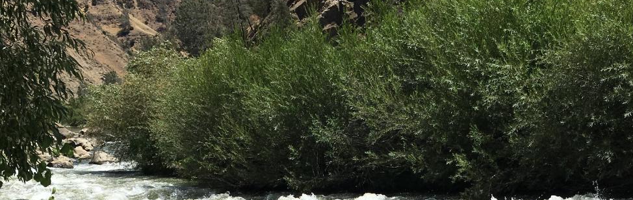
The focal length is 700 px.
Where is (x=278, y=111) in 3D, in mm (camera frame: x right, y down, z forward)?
(-1155, 351, 21857)

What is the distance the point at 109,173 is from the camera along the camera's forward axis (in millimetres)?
36050

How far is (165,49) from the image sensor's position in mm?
40033

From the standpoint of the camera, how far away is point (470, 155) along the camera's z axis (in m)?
17.8

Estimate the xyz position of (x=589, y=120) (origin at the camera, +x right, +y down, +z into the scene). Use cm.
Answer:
(587, 44, 1466)

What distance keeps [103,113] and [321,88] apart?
59.7 ft

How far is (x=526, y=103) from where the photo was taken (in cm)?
1548

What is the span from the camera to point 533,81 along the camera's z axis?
617 inches

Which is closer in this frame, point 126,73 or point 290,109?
point 290,109

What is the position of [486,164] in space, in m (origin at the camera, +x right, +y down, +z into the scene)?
(4.22, 1.60, 17.14)

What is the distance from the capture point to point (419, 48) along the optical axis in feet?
62.1

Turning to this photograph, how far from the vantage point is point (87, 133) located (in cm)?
4188

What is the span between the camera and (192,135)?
2549cm

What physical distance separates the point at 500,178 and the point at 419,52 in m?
4.11

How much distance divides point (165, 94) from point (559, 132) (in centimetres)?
1703

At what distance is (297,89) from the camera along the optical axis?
71.5 ft

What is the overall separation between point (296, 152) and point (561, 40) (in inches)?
362

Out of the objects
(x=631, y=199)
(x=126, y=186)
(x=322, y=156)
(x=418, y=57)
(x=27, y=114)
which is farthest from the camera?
(x=126, y=186)

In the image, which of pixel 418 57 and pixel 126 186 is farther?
pixel 126 186

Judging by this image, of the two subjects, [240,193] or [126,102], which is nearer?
[240,193]

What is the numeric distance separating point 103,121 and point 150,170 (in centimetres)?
359

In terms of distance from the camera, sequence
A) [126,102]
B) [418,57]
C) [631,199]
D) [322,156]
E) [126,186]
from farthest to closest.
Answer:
[126,102], [126,186], [322,156], [418,57], [631,199]

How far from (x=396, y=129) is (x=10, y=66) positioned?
45.4 ft
